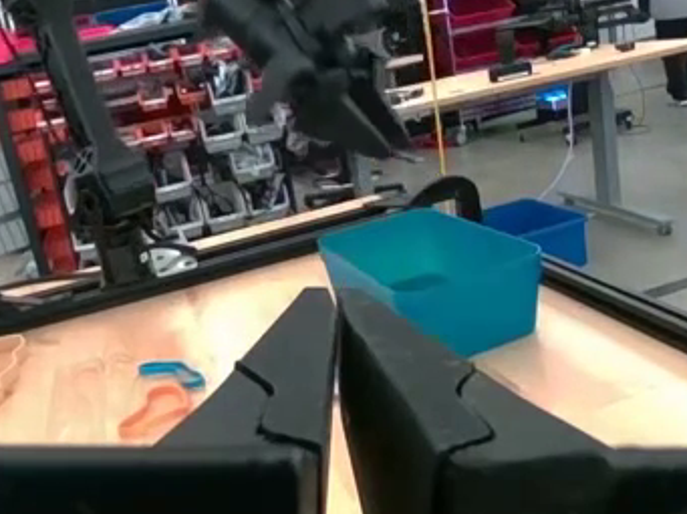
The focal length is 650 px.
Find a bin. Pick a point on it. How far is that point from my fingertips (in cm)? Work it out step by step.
Where the fingertips would meet: pixel (328, 312), depth ≈ 10.9 cm
Bin: pixel (546, 224), depth ≈ 251.1 cm
Forward = object depth − fingertip depth = 251.1 − 10.9 = 240.2 cm
Right of the fingertips ≈ 107.8 cm
Down from the fingertips ≈ 7.1 cm
Straight-line distance = √(forward² + right² + down²) = √(240.2² + 107.8² + 7.1²) = 263.4 cm
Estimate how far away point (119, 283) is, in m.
0.76
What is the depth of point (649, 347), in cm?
45.0
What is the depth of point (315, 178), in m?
2.62
